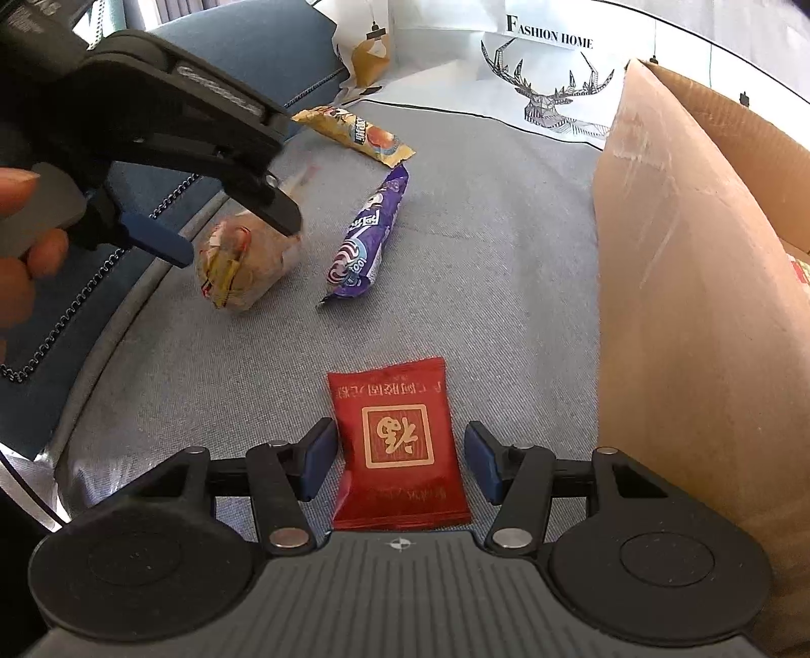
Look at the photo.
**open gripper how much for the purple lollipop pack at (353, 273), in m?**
0.023 m

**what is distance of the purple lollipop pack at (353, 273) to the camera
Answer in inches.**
7.8 in

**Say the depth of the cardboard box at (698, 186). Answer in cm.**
9.7 cm

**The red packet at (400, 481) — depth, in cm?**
13.2 cm

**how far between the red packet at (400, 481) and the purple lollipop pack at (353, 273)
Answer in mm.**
112 mm

